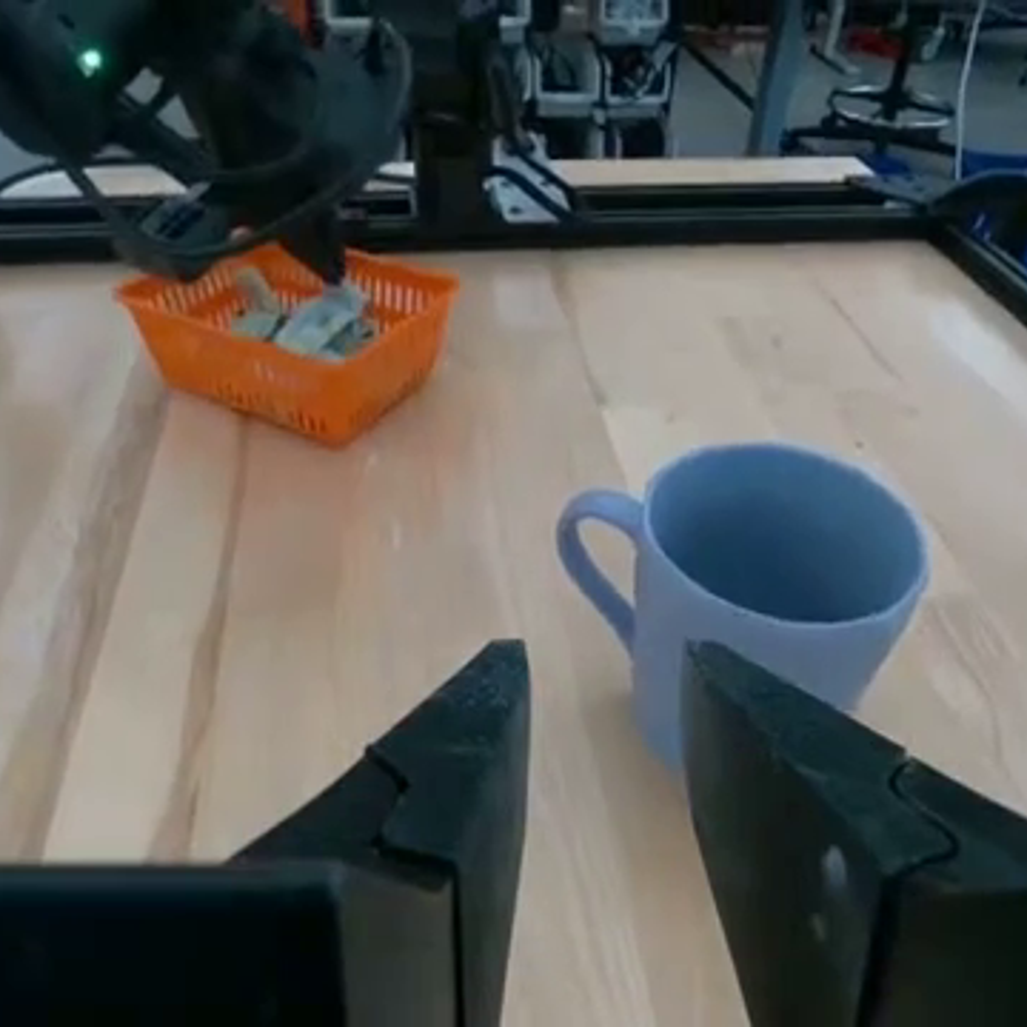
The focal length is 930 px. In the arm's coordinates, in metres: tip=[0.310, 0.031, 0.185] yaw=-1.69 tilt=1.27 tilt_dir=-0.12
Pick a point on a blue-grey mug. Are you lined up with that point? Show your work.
Blue-grey mug: at (780, 586)
Spot straight below the gripper: below the picture
Error right in the picture ≈ 0.084 m
Error up in the picture ≈ 0.168 m
Picture right, in the arm's axes = (cos(yaw), sin(yaw)) = (cos(-1.69), sin(-1.69)) = (-0.119, -0.993)
Picture up, in the arm's axes = (-sin(yaw), cos(yaw)) = (0.993, -0.119)
Move = error right * picture right + error up * picture up = 0.084 * (-0.119, -0.993) + 0.168 * (0.993, -0.119) = (0.157, -0.103) m
Target = tip + move = (0.310, 0.031) + (0.157, -0.103) = (0.467, -0.072) m
Distance to move = sqrt(0.157^2 + (-0.103)^2) = 0.188 m
Lined up (within 0.02 m)? 0.188 >= 0.02, so no
